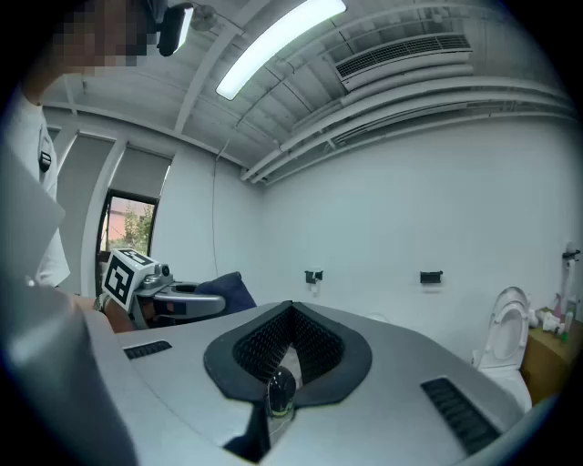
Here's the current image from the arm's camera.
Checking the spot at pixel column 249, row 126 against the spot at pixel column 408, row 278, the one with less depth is the spot at pixel column 408, row 278.
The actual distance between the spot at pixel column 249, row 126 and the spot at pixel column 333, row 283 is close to 2.14 m.
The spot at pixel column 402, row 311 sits 0.90 m from the camera.
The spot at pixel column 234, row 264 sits 1.82 m from the camera.
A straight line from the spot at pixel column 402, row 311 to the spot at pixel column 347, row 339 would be 1.36 m long.
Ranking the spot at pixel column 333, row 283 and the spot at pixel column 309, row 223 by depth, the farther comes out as the spot at pixel column 309, row 223.
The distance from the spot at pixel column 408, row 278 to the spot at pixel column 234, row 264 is 2.00 m.
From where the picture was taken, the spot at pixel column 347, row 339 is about 0.06 m away.
